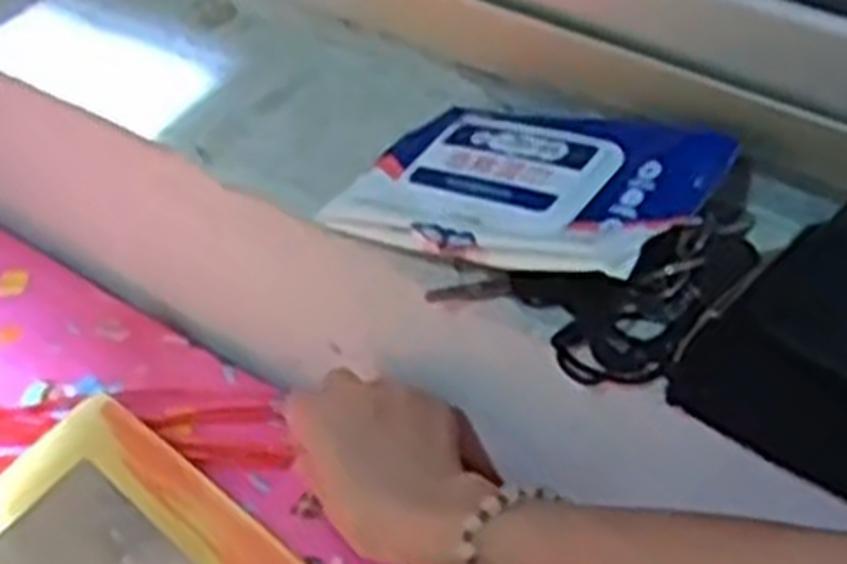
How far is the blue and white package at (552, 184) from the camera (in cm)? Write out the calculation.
Opposite edges: (319, 219), (738, 146)
Physical span ≈ 18.5 cm
Apparent span = sqrt((738 - 319)^2 + (219 - 146)^2) = 425 px
Focal length ≈ 1260 px
Distance = focal length * physical span / apparent span = 1260 * 18.5 / 425 = 54.8 cm
